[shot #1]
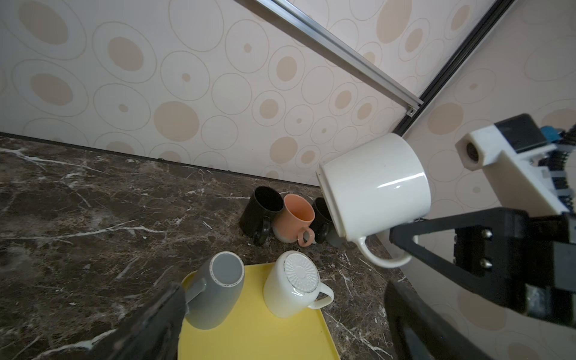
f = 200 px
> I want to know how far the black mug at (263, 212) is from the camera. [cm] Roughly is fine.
45 centimeters
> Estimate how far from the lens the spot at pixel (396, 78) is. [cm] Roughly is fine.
67 centimeters
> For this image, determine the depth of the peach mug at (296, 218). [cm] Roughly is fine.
47 centimeters
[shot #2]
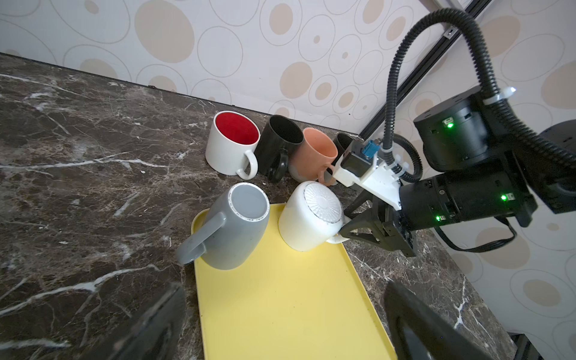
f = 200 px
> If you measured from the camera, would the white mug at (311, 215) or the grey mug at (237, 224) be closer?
the grey mug
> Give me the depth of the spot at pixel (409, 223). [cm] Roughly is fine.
26 centimeters
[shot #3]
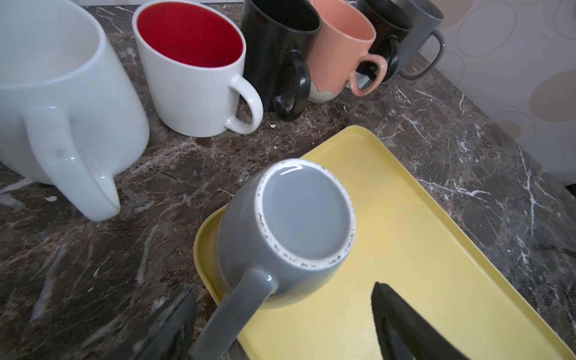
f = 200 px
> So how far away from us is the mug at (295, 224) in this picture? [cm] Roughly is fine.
9 centimeters
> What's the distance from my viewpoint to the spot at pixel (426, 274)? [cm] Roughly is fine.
23 centimeters
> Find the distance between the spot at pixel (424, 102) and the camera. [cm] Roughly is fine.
42 centimeters
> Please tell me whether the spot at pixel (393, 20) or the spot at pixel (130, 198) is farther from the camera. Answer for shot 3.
the spot at pixel (393, 20)
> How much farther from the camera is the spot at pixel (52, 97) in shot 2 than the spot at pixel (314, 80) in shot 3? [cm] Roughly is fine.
5 centimeters
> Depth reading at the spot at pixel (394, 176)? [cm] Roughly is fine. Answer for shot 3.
28 centimeters
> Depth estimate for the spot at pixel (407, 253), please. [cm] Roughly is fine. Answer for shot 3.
23 centimeters
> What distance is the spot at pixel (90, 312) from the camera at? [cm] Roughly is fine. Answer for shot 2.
20 centimeters
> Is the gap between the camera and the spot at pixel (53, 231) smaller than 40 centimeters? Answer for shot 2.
yes
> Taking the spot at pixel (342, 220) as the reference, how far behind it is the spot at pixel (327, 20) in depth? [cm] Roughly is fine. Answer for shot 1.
31 centimeters
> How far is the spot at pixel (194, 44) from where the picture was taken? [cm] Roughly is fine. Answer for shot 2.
44 centimeters
